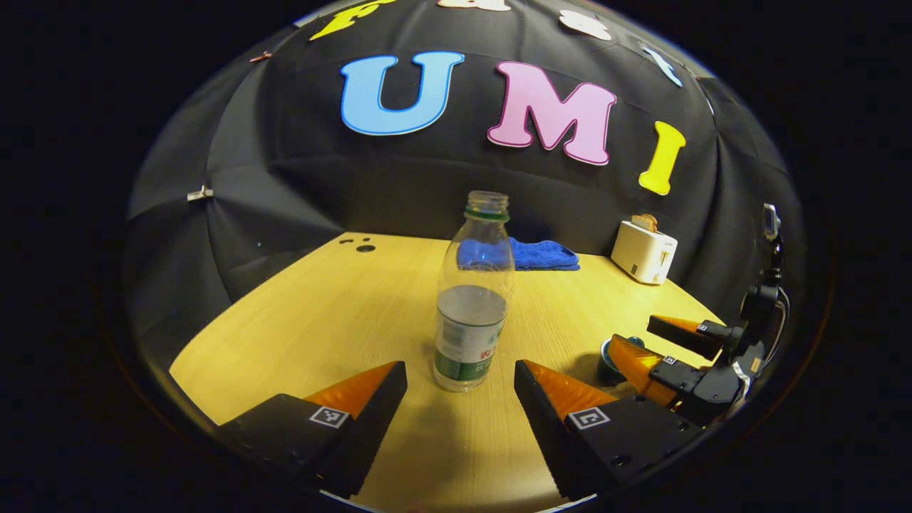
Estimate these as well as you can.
**Depth to the bottle, please. Tell me briefly.**
Measured from the camera, the bottle is 15.9 centimeters away.

**Grasp planning: width of the bottle? Tell me briefly.**
The physical width of the bottle comes out to 5.6 centimeters.

